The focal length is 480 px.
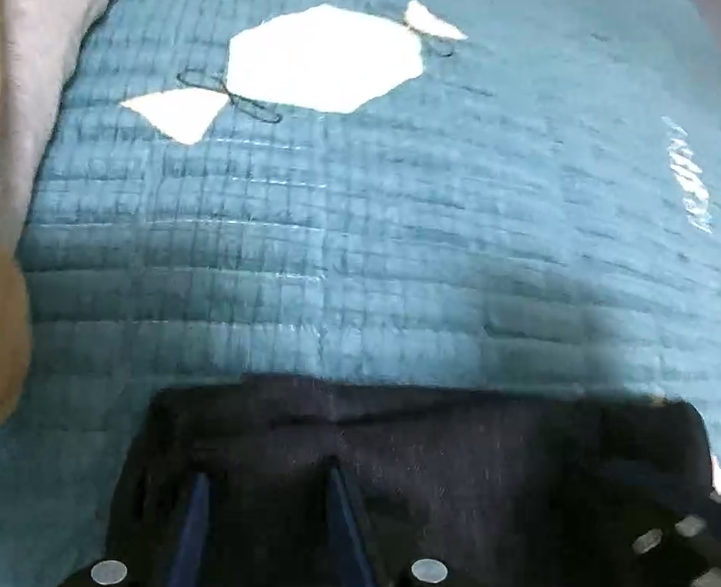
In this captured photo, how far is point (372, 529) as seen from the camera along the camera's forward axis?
0.287 feet

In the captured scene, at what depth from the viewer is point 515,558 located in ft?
0.454

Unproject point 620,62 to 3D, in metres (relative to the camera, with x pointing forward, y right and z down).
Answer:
(0.303, 0.214, -0.188)

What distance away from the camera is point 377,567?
7.5cm

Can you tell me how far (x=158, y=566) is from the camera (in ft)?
0.217

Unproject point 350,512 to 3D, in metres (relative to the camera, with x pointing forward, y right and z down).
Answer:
(0.094, -0.001, 0.046)

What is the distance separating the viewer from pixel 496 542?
0.138 meters

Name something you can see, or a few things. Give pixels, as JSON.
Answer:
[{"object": "dark navy denim garment", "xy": [428, 463]}]

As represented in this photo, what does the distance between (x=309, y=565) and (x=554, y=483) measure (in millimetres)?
96

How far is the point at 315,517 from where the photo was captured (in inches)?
4.76

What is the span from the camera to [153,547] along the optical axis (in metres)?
0.071

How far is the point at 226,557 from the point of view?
111 millimetres
